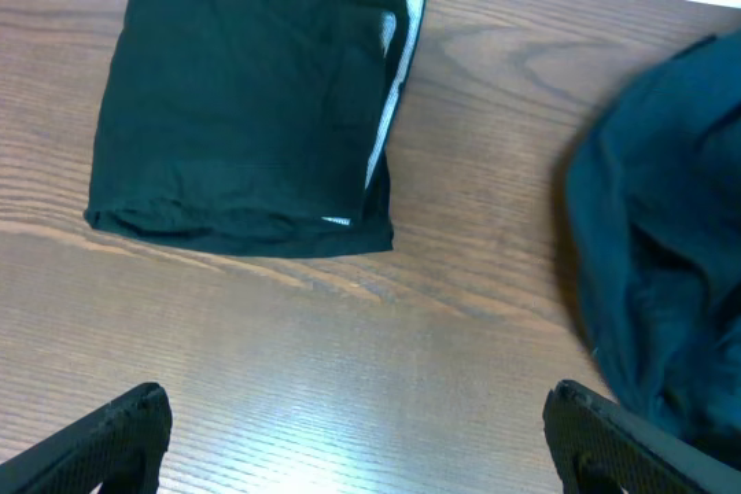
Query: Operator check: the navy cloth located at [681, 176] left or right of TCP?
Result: right
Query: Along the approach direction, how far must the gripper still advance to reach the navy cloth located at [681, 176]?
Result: about 12.0 inches
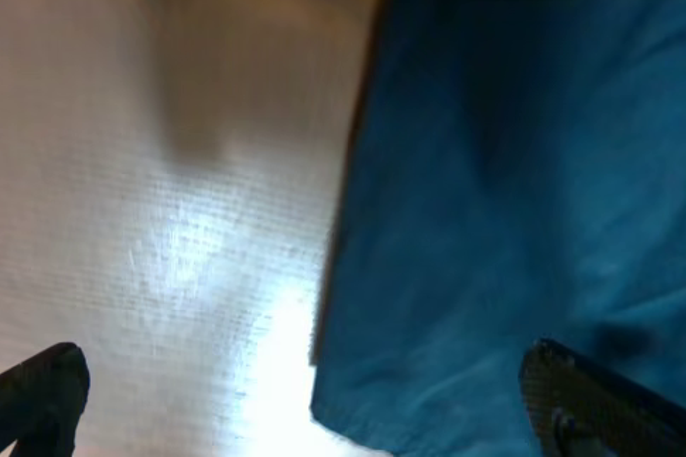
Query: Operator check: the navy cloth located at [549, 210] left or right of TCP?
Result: right
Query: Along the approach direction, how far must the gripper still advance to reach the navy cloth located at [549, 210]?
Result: about 3.1 inches
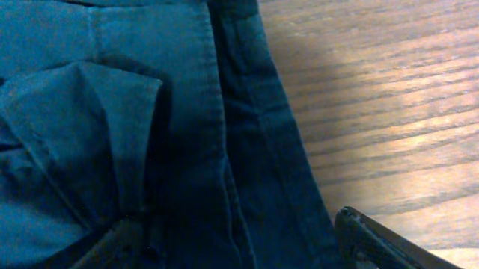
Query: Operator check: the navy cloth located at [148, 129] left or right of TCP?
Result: left
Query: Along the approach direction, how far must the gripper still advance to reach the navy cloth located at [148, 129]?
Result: about 0.6 inches
